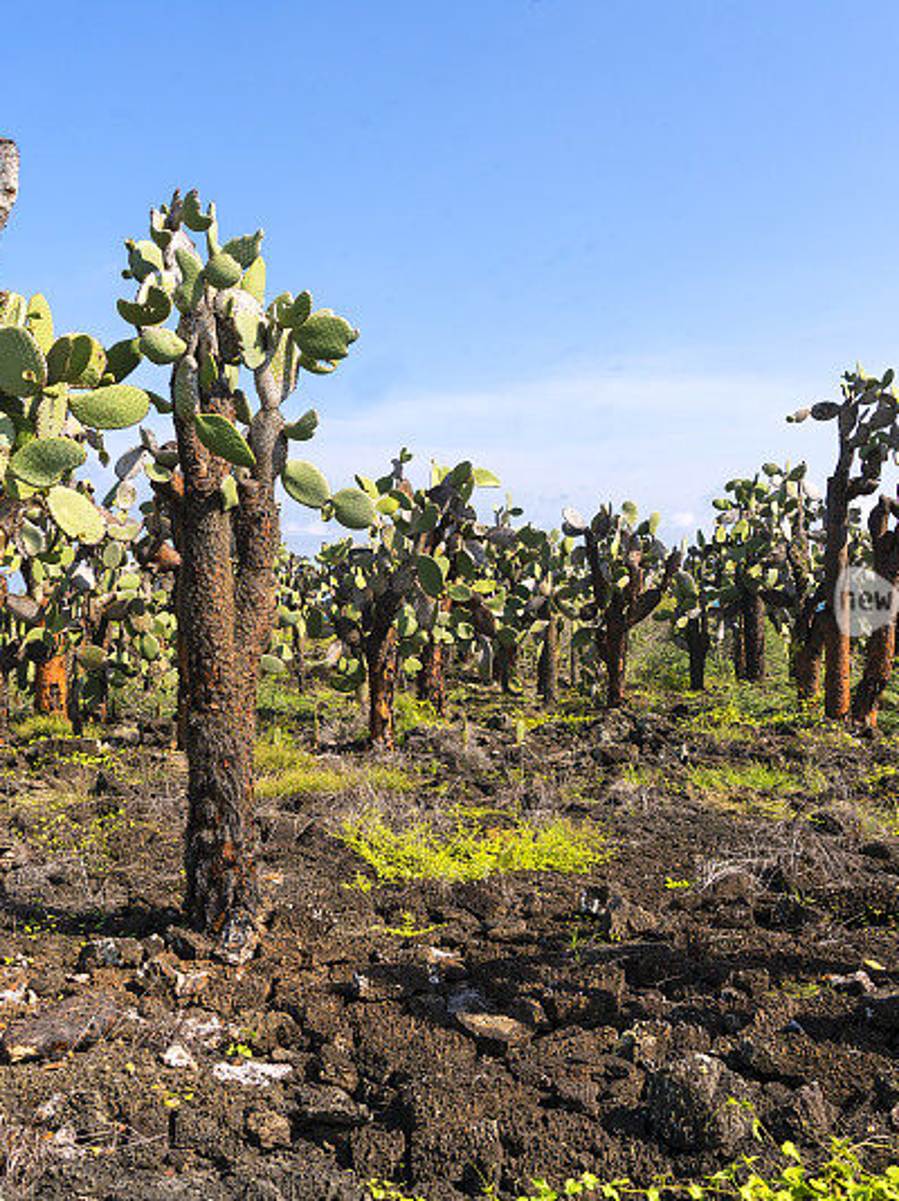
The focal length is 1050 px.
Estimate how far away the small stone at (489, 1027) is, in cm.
399.4
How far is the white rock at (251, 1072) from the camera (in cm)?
379.0
